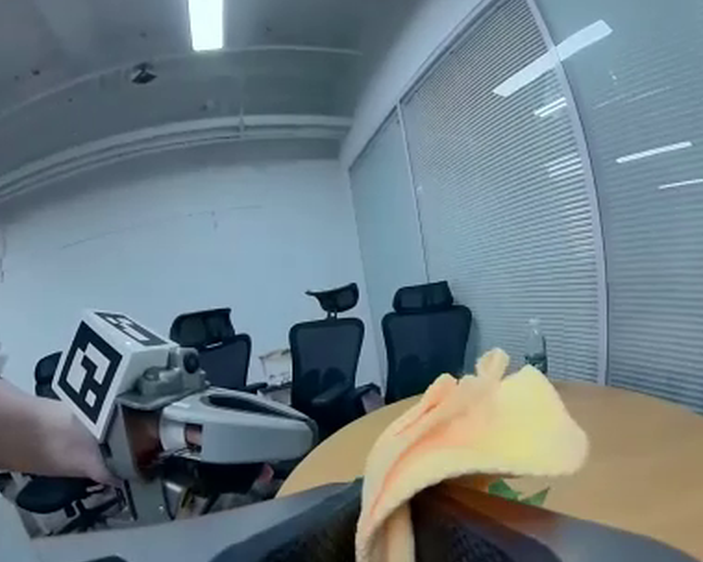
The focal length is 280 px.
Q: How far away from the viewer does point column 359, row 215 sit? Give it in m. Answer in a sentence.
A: That's 2.89 m.
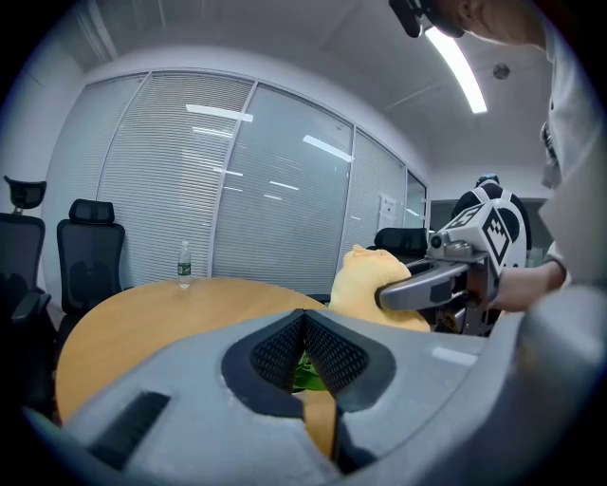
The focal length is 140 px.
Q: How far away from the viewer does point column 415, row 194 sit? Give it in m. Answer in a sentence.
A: That's 2.18 m.
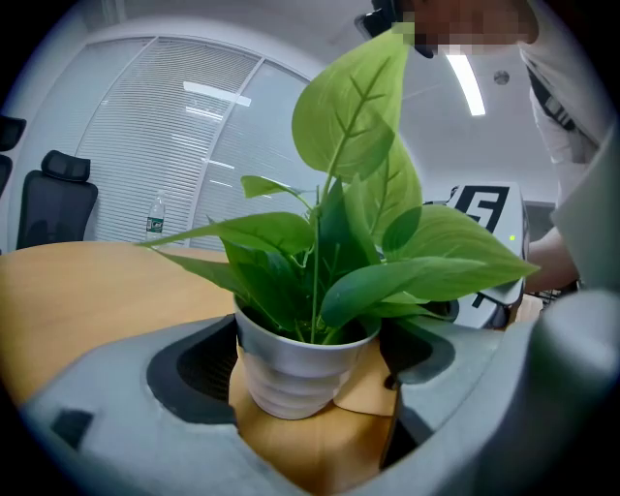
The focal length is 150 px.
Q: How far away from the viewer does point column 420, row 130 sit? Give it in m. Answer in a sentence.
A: That's 2.05 m.
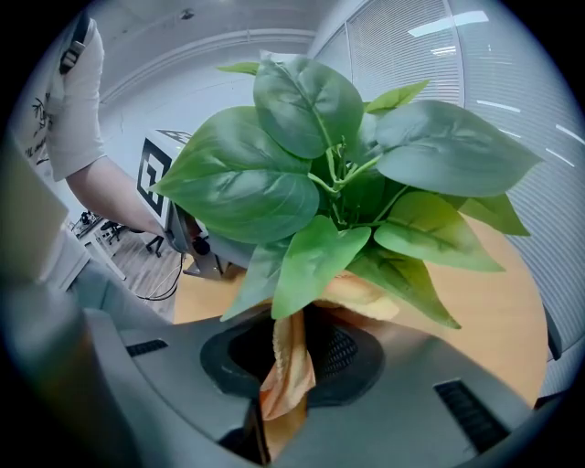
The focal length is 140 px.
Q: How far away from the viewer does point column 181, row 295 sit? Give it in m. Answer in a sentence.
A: That's 0.17 m.
